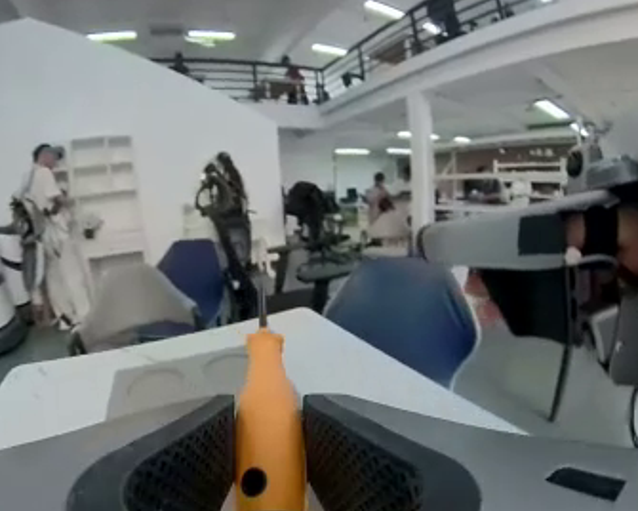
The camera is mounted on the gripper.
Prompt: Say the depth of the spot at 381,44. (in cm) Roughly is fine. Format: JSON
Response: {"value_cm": 410}

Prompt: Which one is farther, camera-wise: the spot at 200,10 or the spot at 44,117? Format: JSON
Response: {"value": "spot at 200,10"}

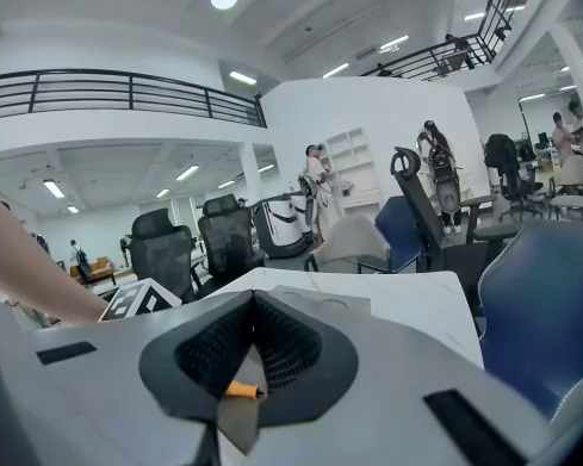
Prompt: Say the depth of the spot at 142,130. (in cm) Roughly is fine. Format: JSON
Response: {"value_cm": 166}

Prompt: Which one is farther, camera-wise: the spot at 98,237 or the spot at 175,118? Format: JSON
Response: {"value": "spot at 98,237"}

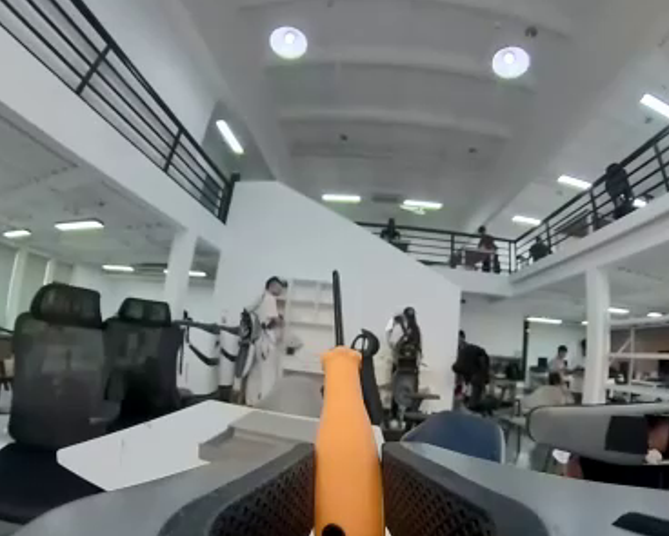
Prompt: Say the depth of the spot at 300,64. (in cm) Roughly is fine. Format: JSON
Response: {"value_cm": 473}

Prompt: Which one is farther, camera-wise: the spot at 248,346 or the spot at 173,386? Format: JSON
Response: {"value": "spot at 248,346"}

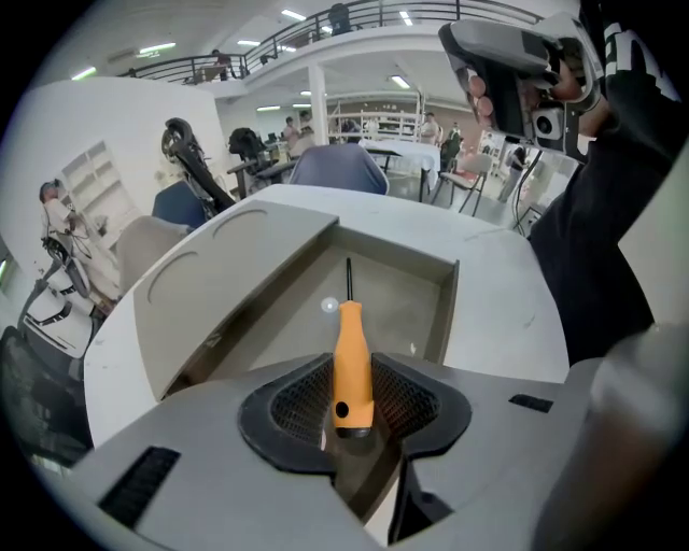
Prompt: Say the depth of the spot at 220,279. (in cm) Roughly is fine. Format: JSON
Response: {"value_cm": 13}

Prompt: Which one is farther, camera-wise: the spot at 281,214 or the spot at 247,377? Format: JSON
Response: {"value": "spot at 281,214"}

